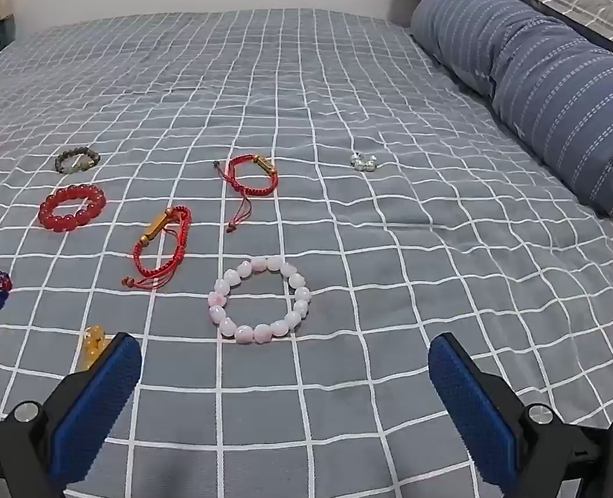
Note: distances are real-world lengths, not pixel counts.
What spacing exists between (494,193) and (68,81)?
85.3cm

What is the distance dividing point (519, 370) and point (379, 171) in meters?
0.258

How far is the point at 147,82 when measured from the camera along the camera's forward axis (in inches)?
23.31

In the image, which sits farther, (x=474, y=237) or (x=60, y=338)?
(x=474, y=237)

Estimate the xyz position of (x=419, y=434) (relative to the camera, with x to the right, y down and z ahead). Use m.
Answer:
(0.067, 0.110, 0.184)

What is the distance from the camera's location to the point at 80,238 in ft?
0.870

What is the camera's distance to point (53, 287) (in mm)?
226

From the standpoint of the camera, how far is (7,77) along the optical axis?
669 mm

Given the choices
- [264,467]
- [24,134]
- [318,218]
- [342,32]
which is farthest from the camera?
[342,32]

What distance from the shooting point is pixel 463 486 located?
15.4 centimetres

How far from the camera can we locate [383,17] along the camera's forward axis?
102.9 centimetres

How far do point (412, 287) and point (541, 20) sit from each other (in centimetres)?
59.2

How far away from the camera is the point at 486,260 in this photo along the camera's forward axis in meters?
0.296

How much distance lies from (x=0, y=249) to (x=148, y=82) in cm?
47.8

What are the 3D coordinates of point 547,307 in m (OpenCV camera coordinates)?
(0.211, 0.052, 0.258)

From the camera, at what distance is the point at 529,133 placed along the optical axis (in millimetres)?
479

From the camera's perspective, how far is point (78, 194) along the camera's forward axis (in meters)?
0.308

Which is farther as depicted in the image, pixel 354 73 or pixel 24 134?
pixel 354 73

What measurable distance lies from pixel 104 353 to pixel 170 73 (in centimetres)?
69.8

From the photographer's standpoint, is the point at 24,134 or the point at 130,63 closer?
the point at 24,134

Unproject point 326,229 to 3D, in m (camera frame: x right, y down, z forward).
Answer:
(0.017, -0.017, 0.305)

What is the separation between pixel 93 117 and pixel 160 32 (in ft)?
1.847

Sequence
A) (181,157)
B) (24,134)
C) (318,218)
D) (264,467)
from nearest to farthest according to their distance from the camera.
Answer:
(264,467) < (318,218) < (181,157) < (24,134)
